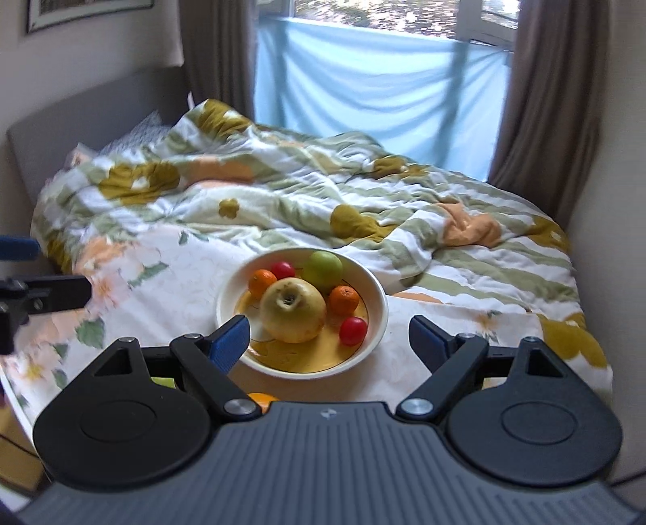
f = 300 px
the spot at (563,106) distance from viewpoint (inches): 33.1
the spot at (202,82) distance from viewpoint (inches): 54.5
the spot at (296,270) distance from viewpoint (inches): 15.7
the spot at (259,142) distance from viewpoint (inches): 38.0
